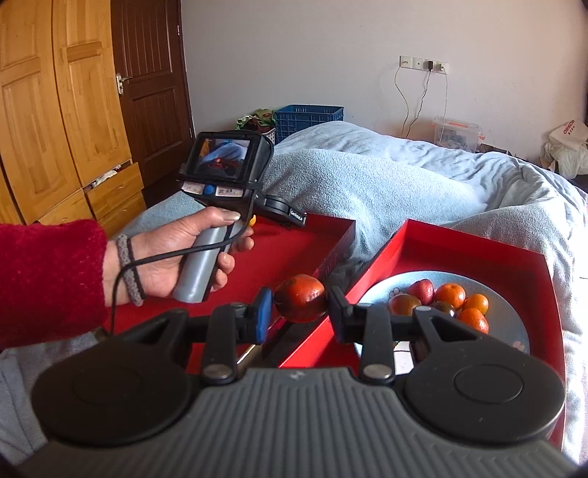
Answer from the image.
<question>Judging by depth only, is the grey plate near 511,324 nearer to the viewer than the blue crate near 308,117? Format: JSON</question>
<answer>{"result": true}</answer>
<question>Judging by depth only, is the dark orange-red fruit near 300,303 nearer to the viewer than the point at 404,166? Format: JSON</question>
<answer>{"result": true}</answer>
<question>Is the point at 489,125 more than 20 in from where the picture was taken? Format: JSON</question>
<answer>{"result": true}</answer>
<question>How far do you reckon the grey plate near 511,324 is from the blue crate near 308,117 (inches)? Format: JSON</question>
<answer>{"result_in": 71.6}</answer>
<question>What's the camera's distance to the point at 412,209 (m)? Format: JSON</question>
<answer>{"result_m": 0.513}</answer>
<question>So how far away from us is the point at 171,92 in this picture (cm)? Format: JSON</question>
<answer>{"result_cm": 213.3}</answer>
